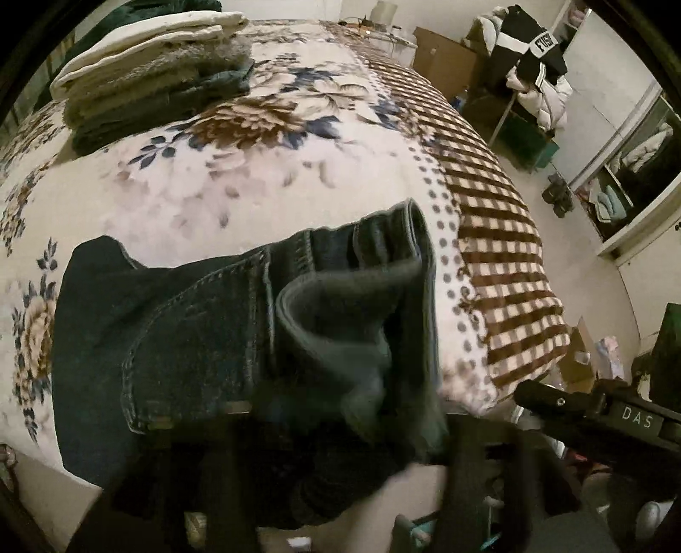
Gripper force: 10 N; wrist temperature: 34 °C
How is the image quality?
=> Dim and slightly grainy, with motion blur near the gripper
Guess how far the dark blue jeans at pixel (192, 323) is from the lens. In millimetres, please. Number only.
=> 144
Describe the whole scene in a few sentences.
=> A pair of dark jeans is being folded on a bed with a floral cover and a brown checked border, with the dark gripper at the bottom of the view. A stack of folded clothes sits at the upper left of the bed. To the right are a cardboard box, a pile of clothes and an open cupboard with more clothes inside.
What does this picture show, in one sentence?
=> A wide-angle view of dark denim jeans being handled on a floral bed in a cluttered bedroom, with a stack of folded clothes nearby.
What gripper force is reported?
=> 10 N
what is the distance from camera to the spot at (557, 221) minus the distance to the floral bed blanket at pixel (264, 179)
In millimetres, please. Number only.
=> 1044
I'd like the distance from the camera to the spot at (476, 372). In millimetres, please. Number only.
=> 214
